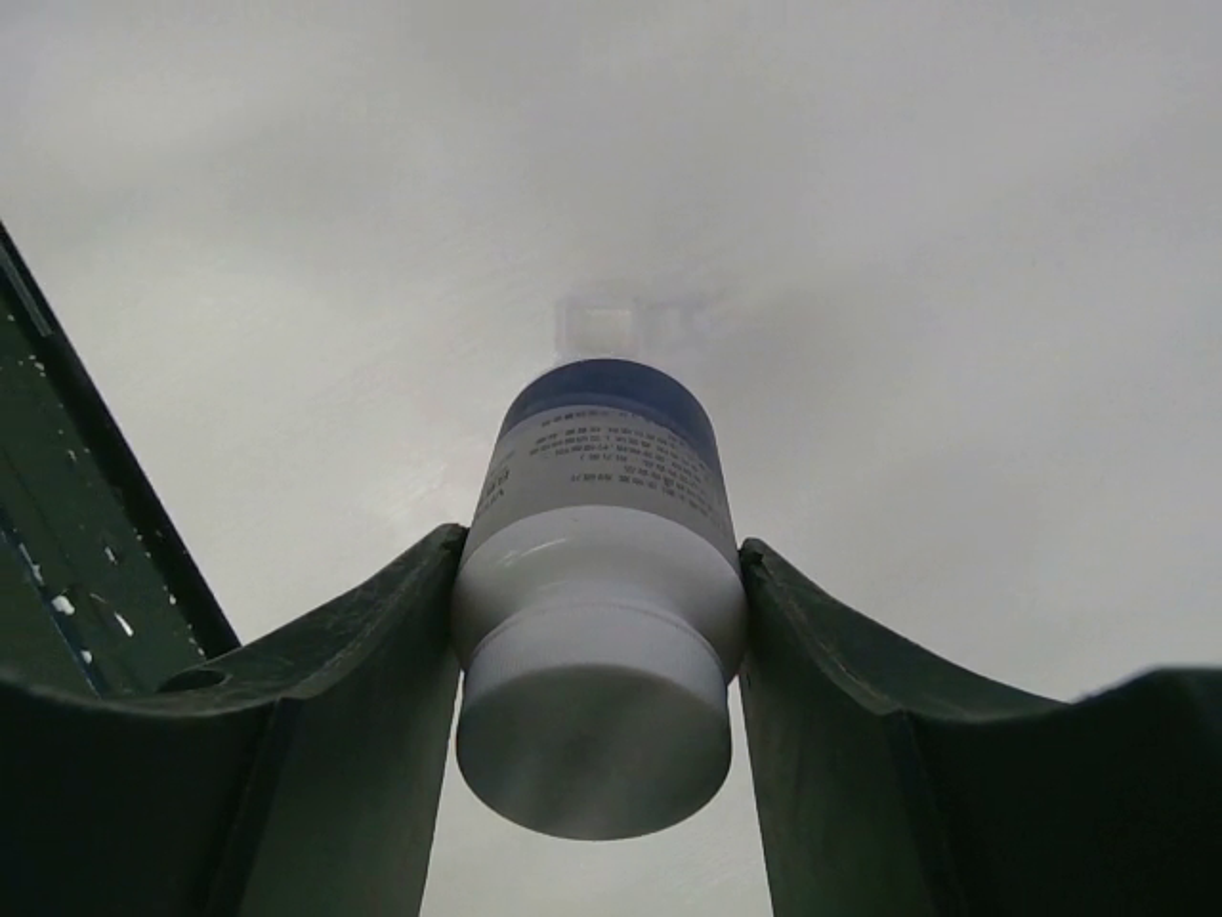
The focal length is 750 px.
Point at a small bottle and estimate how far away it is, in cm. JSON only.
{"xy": [600, 619], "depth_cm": 10.1}
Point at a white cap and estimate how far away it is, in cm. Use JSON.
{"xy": [596, 717], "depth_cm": 10.1}
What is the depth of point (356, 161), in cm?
37.1
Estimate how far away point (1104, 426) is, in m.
0.371
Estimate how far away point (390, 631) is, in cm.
9.5
